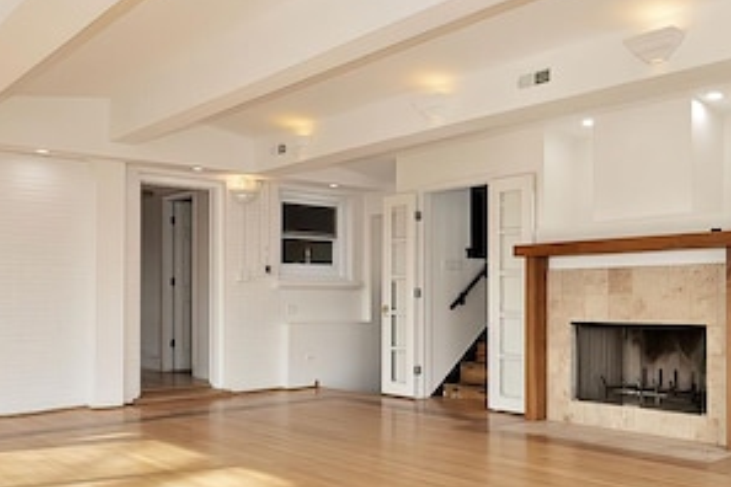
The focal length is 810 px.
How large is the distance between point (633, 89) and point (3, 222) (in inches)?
224

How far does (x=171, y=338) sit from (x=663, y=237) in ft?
23.1

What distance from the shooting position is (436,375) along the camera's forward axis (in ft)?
29.2

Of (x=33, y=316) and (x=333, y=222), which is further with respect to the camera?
(x=333, y=222)

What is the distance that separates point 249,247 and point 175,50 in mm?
3547

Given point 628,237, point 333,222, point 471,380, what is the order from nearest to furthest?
point 628,237 < point 471,380 < point 333,222

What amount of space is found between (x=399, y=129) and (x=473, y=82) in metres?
0.99

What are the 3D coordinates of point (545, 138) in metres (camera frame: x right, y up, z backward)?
(1.67, 0.95, -7.61)

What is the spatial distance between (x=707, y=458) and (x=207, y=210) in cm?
659

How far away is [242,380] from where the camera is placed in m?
9.30

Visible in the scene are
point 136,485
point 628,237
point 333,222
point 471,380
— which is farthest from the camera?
point 333,222

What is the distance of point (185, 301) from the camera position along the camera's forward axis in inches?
436

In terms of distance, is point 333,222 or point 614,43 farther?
point 333,222

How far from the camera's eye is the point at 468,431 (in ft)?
21.9

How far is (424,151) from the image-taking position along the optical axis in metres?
8.79

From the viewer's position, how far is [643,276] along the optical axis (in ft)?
22.0

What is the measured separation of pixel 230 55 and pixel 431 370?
14.3 feet

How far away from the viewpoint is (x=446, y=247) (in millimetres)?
9045

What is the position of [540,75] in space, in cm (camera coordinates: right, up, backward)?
(129, 121, -607)

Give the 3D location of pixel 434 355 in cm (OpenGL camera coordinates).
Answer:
(77, -125, -887)

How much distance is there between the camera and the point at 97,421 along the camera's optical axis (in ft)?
23.7

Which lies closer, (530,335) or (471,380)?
(530,335)

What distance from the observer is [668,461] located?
5.42 metres
